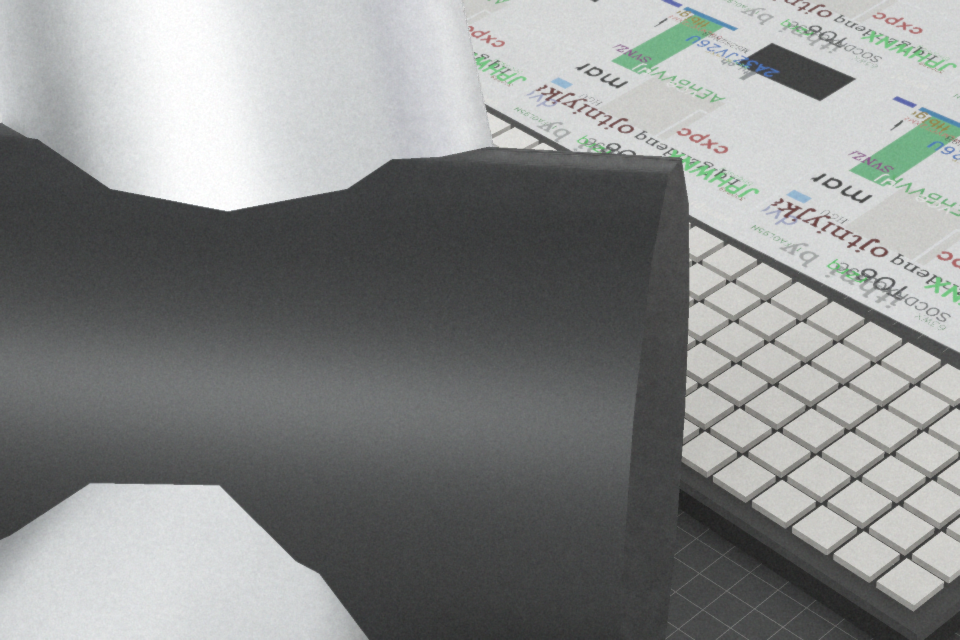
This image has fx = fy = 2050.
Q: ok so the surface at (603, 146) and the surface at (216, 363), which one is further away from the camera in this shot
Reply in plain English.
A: The surface at (603, 146) lies farther out.
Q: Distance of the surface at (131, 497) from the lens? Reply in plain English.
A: Estimated at 10.3 inches.
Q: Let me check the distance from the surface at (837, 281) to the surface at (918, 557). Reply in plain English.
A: About 59.2 inches.
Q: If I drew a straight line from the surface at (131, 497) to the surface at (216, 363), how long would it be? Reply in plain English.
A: Straight line: 0.8 inches.
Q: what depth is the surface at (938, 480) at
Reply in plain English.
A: The depth is 29.1 inches.
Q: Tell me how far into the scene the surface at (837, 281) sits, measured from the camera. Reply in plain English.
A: I'd estimate 86.0 inches.
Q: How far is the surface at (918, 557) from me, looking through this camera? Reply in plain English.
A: About 27.8 inches.
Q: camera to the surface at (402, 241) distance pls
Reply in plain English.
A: I'd estimate 10.6 inches.
